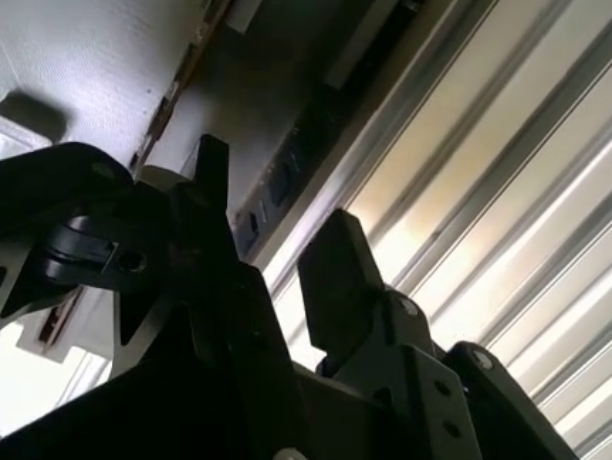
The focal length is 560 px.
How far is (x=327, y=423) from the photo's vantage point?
0.267ft

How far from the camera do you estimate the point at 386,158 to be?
0.171 metres

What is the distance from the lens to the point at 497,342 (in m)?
0.213

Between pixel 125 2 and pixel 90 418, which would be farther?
pixel 125 2

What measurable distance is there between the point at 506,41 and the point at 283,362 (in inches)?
4.71

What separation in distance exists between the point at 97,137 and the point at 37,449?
10.4cm

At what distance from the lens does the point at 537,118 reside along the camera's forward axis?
17.1 cm

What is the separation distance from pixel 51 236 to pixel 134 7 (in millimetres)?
69

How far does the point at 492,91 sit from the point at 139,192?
107 mm

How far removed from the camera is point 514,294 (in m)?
0.203

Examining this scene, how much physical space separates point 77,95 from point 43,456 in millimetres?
106

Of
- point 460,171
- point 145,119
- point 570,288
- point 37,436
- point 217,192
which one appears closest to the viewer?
point 37,436

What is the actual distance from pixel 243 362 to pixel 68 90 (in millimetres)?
101

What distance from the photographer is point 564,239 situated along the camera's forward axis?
0.636ft

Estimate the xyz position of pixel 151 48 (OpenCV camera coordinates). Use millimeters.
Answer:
(-39, -46, 138)

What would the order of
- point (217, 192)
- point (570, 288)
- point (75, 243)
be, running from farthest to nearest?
point (570, 288) → point (217, 192) → point (75, 243)

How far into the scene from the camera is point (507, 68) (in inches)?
6.37

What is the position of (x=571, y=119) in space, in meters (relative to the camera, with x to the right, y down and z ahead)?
(0.078, -0.032, 0.172)

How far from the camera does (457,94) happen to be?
0.164m

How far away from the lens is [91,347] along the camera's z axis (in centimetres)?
18.3

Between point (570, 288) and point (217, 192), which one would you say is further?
point (570, 288)

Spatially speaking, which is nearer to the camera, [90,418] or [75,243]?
[90,418]

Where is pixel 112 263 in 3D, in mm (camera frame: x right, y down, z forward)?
(-35, 6, 100)
